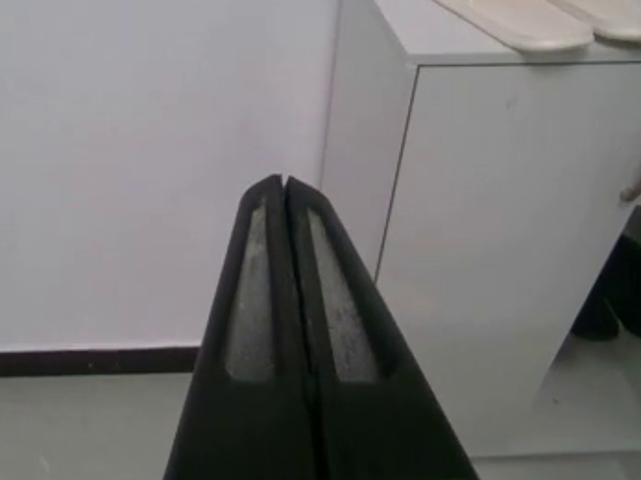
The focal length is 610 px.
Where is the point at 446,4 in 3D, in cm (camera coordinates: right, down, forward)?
(8.9, -17.2, 44.9)

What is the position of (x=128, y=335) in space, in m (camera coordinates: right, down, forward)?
(-0.276, 0.136, 0.837)

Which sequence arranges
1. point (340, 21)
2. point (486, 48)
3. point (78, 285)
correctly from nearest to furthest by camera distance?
point (486, 48), point (340, 21), point (78, 285)

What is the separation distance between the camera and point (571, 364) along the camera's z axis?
877 mm

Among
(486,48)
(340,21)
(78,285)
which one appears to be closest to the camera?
(486,48)

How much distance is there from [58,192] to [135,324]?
0.790 feet

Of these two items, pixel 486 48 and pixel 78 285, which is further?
pixel 78 285

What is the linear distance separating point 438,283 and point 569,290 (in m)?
0.129

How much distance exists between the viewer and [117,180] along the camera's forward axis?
0.669 m

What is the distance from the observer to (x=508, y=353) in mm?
632

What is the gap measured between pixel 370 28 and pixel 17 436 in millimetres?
712

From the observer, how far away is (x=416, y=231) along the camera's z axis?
1.601 feet

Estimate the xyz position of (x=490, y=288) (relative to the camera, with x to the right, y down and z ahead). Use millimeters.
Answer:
(146, 42, 557)

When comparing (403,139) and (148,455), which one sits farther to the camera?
(148,455)

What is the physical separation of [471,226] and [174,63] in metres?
0.331

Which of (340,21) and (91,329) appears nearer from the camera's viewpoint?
(340,21)

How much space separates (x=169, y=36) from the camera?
57.8cm

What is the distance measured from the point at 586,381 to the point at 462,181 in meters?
0.524

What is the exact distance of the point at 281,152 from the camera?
2.243 ft

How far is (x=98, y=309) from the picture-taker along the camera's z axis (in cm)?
79.5

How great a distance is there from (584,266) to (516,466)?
45.0 centimetres

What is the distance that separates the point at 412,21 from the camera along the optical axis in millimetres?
427

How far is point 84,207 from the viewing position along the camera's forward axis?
0.683 meters
